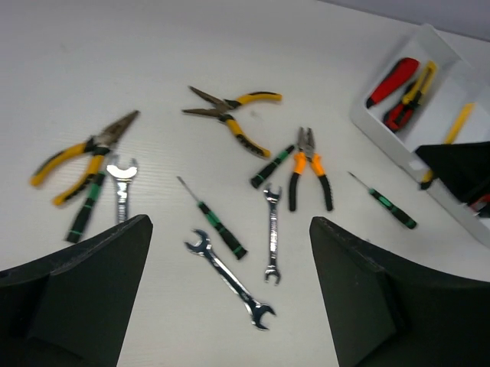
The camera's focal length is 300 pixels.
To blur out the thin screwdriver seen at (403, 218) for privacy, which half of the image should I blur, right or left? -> right
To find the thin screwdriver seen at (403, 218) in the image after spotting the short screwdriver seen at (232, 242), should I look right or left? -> right
